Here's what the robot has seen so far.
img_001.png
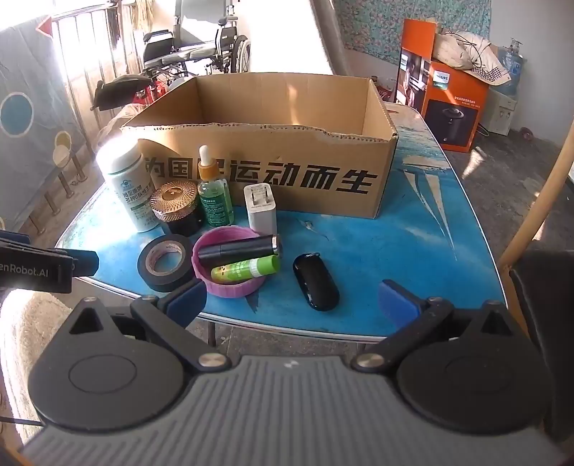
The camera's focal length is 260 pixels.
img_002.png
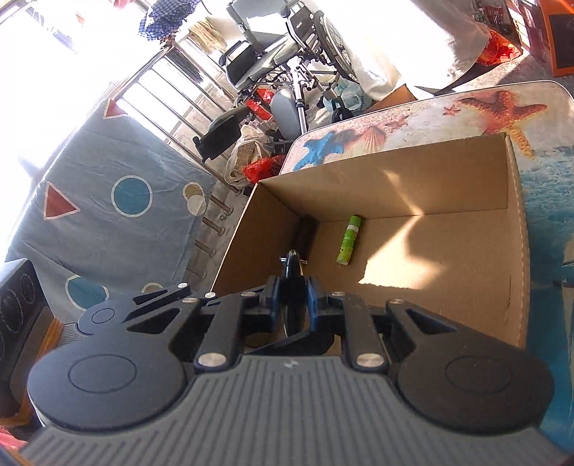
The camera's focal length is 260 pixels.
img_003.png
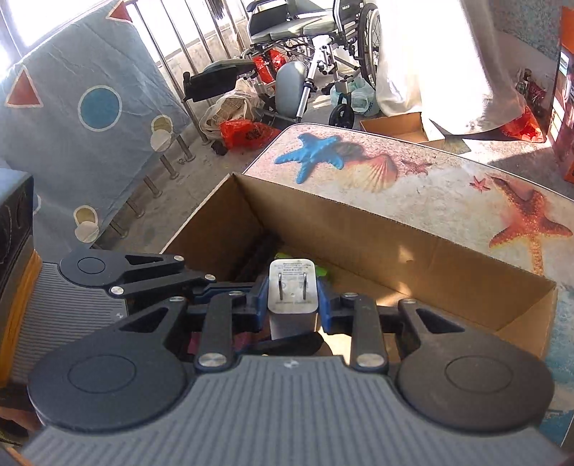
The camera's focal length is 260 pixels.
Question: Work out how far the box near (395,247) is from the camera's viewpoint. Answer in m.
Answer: 0.205

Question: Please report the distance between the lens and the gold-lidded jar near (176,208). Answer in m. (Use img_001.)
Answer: 0.268

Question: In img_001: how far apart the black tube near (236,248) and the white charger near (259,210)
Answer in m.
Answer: 0.045

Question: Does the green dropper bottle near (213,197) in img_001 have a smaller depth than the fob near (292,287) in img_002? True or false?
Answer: false

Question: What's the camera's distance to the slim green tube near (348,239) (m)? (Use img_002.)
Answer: 0.345

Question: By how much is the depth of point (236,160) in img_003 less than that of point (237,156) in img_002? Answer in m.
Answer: 0.234

